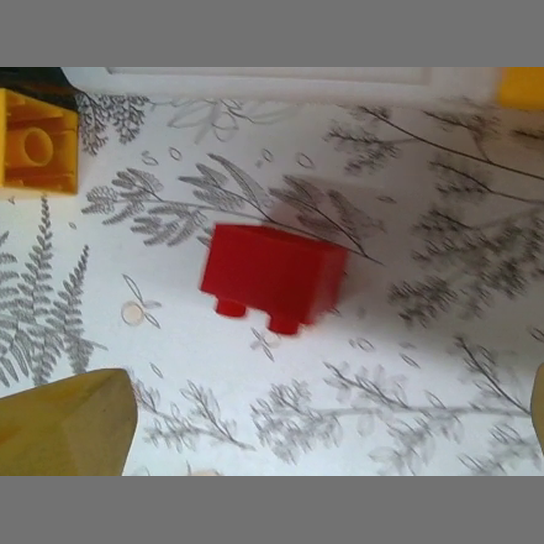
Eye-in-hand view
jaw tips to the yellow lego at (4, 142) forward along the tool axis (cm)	7.5
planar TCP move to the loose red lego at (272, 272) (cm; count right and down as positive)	(-1.5, -0.4)
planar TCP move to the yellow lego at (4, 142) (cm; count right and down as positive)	(-10.2, -2.6)
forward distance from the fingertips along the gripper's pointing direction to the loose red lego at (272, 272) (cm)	3.6
